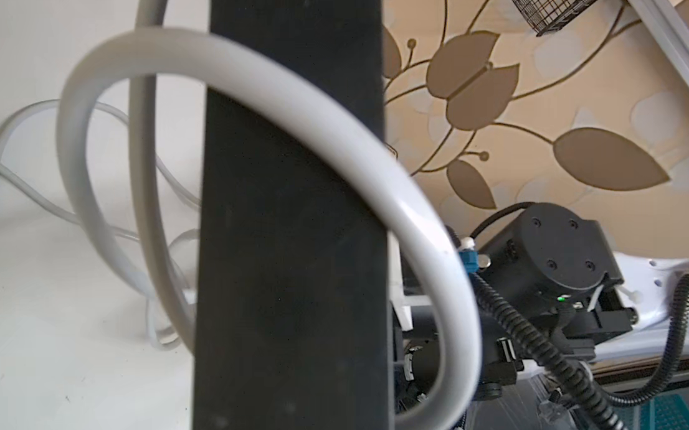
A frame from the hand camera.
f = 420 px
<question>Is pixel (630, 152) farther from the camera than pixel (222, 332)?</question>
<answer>Yes</answer>
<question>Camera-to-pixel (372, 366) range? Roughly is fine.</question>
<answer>Roughly 67 mm</answer>
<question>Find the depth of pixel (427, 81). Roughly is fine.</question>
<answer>Roughly 803 mm</answer>
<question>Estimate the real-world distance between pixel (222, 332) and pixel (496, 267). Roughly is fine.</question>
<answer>Roughly 274 mm</answer>
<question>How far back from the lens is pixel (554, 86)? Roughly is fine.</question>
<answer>Roughly 704 mm</answer>
